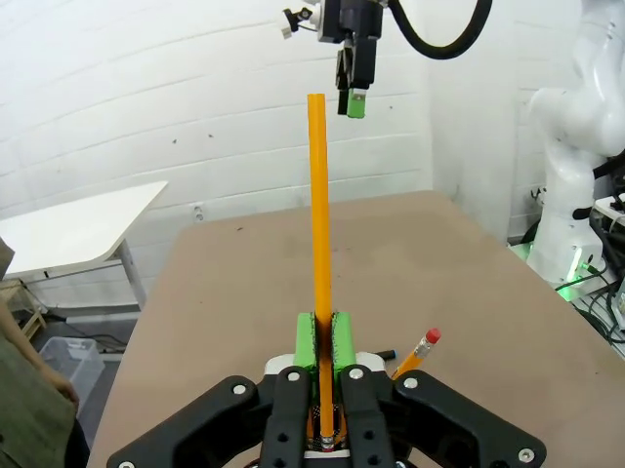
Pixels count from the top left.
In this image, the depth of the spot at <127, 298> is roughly 1.88 meters.
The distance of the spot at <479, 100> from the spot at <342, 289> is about 1.52 meters.
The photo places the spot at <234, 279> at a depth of 0.53 meters.
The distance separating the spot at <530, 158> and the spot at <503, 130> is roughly 0.29 meters.
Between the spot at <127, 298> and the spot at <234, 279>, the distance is 1.69 meters.
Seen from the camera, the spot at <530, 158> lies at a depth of 1.71 meters.
